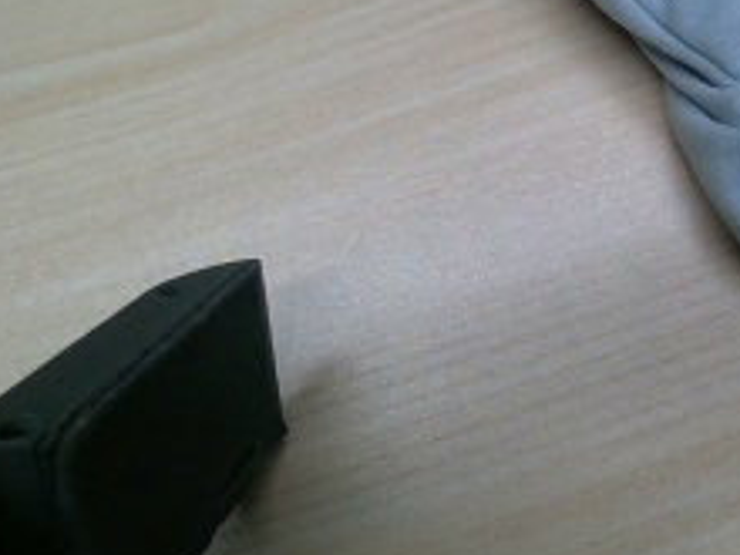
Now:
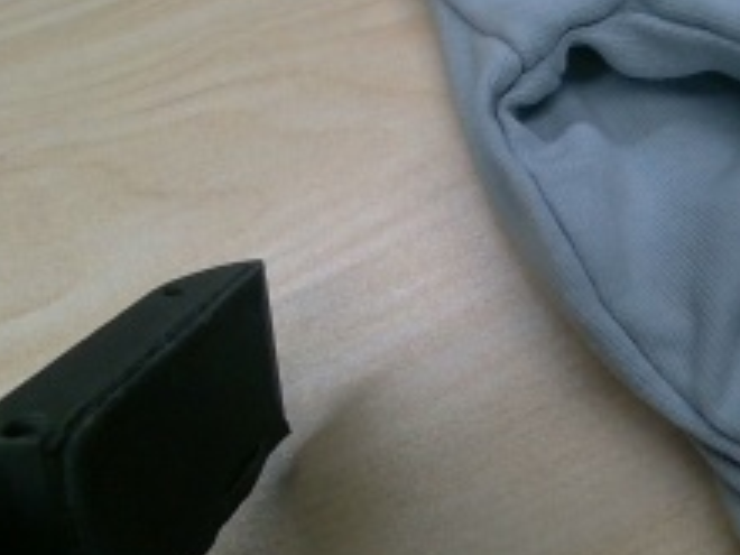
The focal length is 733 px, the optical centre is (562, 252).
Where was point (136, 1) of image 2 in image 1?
out of view
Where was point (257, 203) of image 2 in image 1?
out of view
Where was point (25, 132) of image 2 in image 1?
out of view
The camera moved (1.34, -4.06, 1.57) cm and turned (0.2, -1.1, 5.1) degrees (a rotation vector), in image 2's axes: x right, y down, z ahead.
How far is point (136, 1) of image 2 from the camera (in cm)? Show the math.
In image 1: out of view, so can't triangulate
Depth by eye ≈ 14.0 cm
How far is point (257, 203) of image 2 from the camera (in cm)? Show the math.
In image 1: out of view, so can't triangulate
Depth by eye ≈ 11.7 cm
